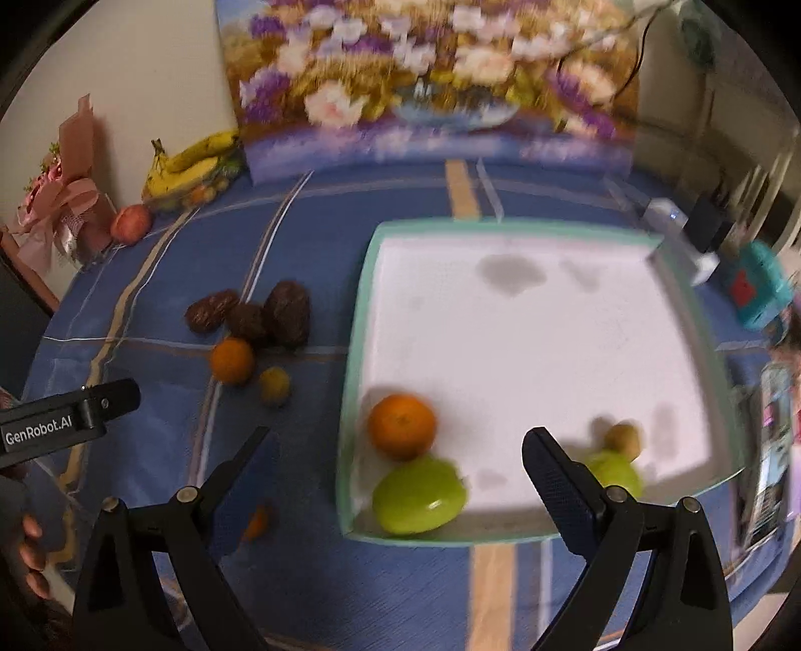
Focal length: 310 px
Planning a pinch grasp: is the orange seen at (401, 425) narrower than the 23 mm finger gap?
=> No.
How far does the camera sit from the flower painting seen at (390, 109)? In millimeters, please.
=> 315 mm.
As seen in the photo, which lies farther from the camera: the big green fruit seen at (424, 494) or the orange seen at (401, 425)?
=> The orange.
